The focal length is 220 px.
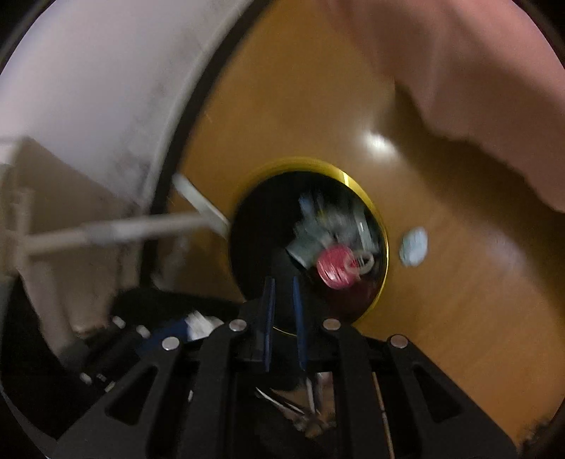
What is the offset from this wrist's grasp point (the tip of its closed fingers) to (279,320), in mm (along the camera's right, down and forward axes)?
(-7, 98, 183)

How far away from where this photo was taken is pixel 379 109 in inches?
15.88

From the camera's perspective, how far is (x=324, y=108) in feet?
1.528

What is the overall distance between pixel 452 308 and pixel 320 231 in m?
0.381

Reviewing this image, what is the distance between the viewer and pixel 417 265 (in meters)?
0.417

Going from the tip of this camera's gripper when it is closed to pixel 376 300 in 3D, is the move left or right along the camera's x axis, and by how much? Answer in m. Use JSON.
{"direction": "right", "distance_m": 0.109}

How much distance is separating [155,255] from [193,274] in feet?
0.892

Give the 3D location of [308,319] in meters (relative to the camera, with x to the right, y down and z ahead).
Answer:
(0.010, 0.037, 0.086)

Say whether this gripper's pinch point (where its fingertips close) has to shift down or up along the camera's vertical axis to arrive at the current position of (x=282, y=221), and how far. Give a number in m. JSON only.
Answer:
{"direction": "up", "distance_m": 0.059}

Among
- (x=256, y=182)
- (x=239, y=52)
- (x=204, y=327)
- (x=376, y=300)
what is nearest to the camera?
(x=204, y=327)

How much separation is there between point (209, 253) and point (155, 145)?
0.420m

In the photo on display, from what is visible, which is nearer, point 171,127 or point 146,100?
point 146,100

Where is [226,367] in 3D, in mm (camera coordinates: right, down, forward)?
(-18, 43, 58)

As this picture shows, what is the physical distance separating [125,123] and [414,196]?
79.8 centimetres

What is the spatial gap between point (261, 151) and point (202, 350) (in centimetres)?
56.9

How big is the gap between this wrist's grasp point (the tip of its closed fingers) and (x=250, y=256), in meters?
0.250

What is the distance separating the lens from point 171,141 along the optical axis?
0.630m

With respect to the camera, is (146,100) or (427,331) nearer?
(427,331)

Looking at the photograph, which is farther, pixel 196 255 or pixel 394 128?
pixel 196 255

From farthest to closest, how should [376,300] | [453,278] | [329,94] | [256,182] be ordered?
[329,94] > [453,278] > [256,182] > [376,300]

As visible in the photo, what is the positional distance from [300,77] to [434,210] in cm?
47.6

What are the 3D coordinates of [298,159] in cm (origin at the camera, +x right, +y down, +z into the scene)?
(3.8, -18.2, 51.8)

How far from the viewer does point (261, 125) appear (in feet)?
1.820

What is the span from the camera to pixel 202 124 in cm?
66.8

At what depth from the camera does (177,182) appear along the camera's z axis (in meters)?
0.732

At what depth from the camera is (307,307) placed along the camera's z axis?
0.093 m

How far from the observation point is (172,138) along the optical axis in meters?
0.628
